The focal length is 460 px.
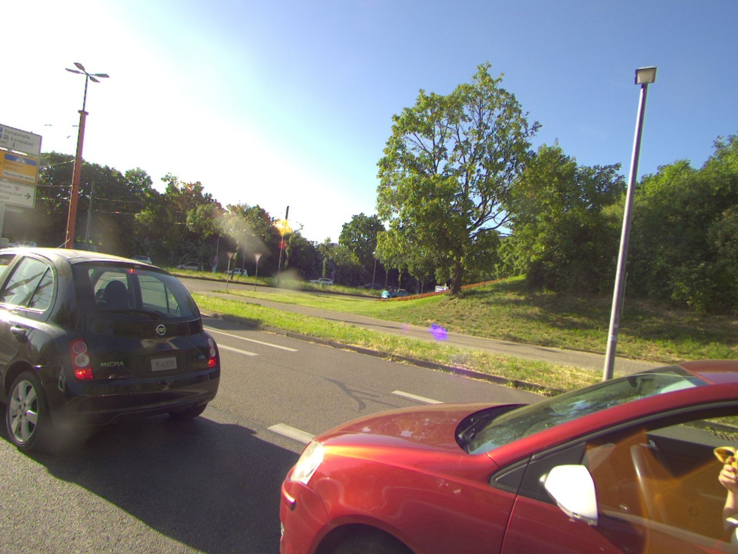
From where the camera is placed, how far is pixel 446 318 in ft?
68.9

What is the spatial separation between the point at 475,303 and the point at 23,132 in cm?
2221

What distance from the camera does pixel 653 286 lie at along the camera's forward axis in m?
18.7

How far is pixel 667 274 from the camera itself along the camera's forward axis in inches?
738

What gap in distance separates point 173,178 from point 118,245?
14.3 m

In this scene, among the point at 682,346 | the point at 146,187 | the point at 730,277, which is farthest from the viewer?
the point at 146,187

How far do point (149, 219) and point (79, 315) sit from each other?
7986cm

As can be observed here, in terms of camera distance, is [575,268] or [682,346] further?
[575,268]

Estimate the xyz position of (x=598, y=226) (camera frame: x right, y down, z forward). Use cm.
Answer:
(1013, -214, 2088)

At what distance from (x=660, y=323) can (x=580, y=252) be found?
4431 mm

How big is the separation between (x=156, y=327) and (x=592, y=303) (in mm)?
19400

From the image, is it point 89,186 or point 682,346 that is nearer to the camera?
point 682,346

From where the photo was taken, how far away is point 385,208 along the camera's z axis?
24.8 m

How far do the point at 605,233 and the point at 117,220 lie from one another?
61.4 m

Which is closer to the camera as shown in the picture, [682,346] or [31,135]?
[682,346]

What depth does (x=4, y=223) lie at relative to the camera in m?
58.1

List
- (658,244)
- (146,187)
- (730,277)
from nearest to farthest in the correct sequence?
(730,277) → (658,244) → (146,187)

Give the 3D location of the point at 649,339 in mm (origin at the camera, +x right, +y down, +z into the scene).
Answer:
(9507, 2052, 16063)

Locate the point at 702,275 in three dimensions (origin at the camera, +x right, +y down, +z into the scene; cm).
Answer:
(1238, -4, 1775)

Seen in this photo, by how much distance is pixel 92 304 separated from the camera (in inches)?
136

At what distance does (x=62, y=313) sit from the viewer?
10.9 feet

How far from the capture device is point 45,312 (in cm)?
333

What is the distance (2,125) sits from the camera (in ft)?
63.0
